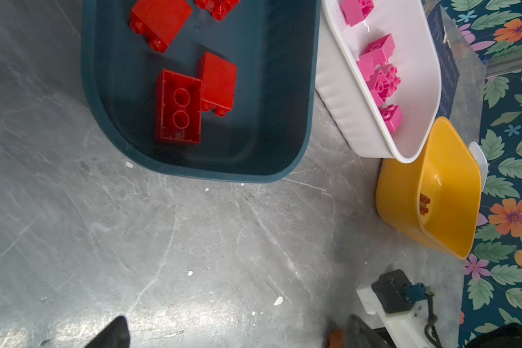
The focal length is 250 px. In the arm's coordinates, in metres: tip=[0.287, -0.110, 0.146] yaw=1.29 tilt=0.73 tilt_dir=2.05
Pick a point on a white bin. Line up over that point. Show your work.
White bin: pixel (396, 16)
Going straight down, the gripper lands at: (157, 254)
Offset right in the image ≈ 0.293 m
Offset up in the image ≈ 0.266 m
Image right, in the arm's axes = (cos(yaw), sin(yaw)) = (cos(1.29), sin(1.29)) = (0.277, 0.961)
Image up, in the arm's axes = (-sin(yaw), cos(yaw)) = (-0.961, 0.277)
Move = offset right * image right + offset up * image up = 0.293 * (0.277, 0.961) + 0.266 * (-0.961, 0.277) = (-0.174, 0.355) m
Target = tip + move = (0.287, -0.110) + (-0.174, 0.355) = (0.113, 0.245) m
Distance to move = sqrt((-0.174)^2 + 0.355^2) = 0.395 m
Lined up to begin with (within 0.02 m)? 0.395 >= 0.02, so no
